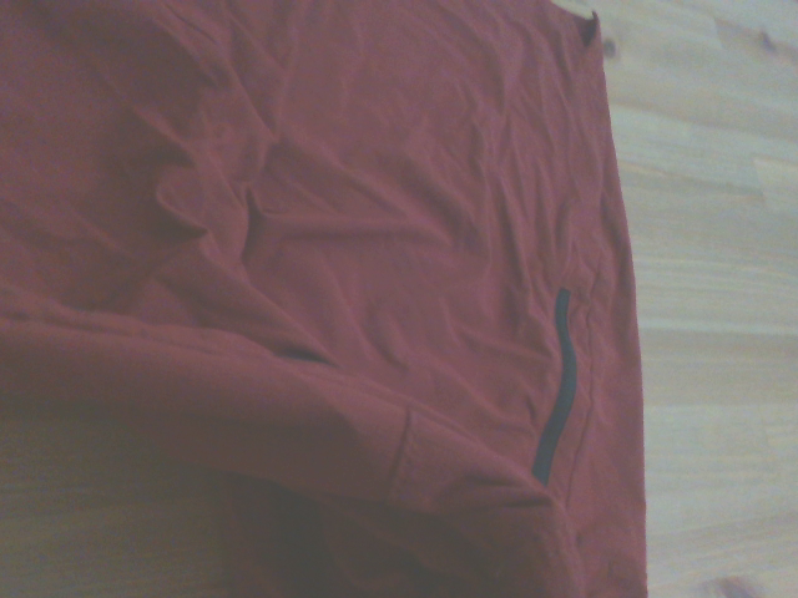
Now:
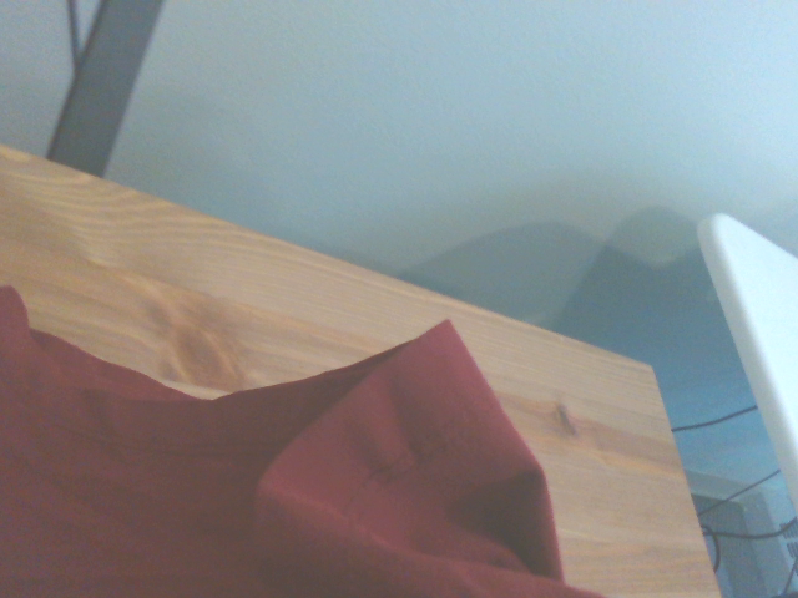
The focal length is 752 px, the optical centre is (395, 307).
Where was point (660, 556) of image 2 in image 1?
out of view
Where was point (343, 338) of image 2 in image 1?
out of view
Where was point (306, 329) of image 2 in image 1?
out of view
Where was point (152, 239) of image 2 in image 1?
out of view
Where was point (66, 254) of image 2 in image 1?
out of view
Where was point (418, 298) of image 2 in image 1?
out of view
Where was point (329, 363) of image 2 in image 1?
out of view
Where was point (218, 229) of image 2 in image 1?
out of view
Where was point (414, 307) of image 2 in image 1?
out of view
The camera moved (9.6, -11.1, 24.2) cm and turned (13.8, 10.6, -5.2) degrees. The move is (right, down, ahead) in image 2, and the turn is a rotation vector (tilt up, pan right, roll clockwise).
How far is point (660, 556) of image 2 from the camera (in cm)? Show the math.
In image 1: out of view, so can't triangulate
Depth by eye ~ 44.6 cm
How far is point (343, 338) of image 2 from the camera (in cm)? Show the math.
In image 1: out of view, so can't triangulate
Depth by eye ~ 36.5 cm
